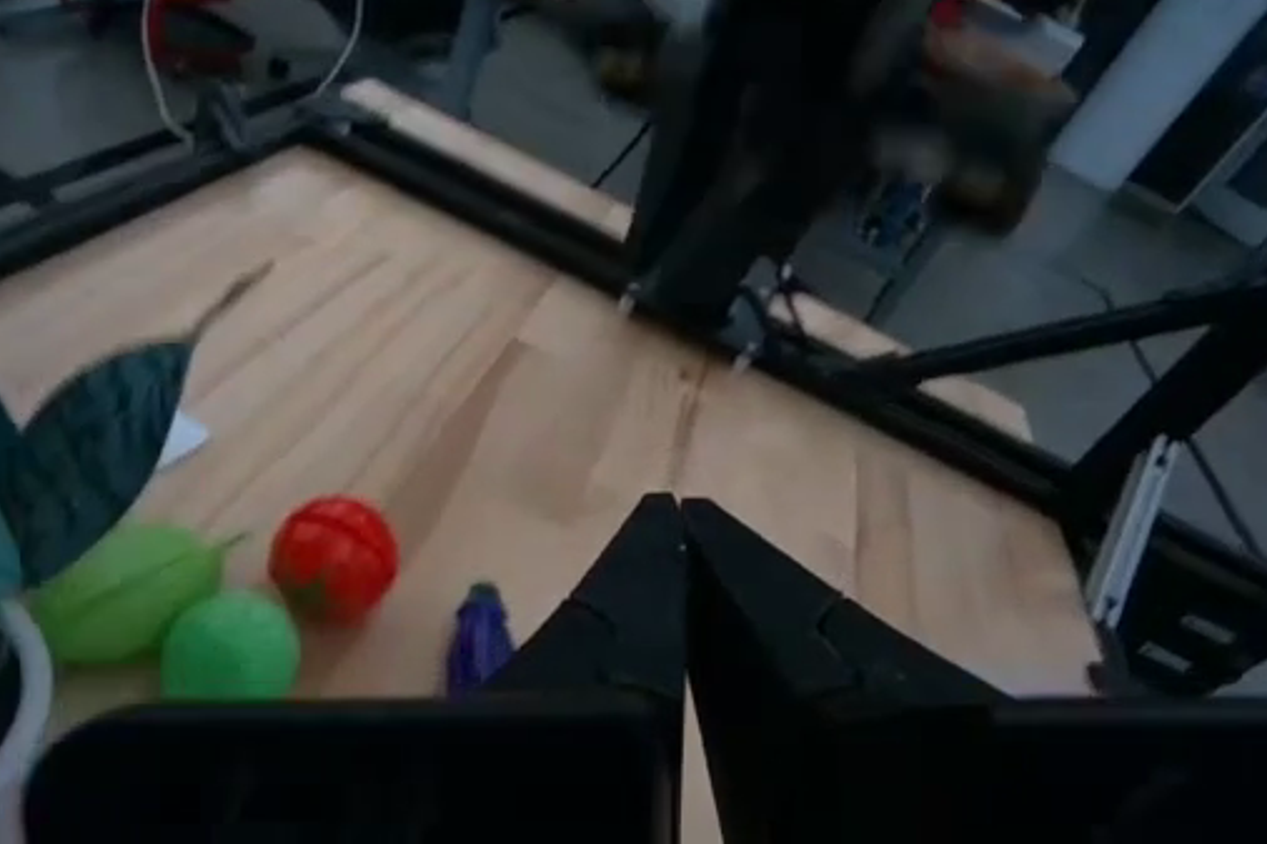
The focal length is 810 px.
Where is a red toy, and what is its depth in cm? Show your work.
Location: (331, 567)
Edges: (290, 515), (377, 602)
Apparent span = √((377 - 290)² + (602 - 515)²) = 123 px
Physical span ≈ 5.3 cm
Depth = focal length · physical span / apparent span = 810 · 5.3 / 123 = 34.9 cm
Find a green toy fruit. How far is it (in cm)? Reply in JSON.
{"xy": [231, 652], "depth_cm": 29.4}
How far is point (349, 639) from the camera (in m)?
0.363
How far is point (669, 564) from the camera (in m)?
0.083
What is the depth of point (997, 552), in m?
0.626
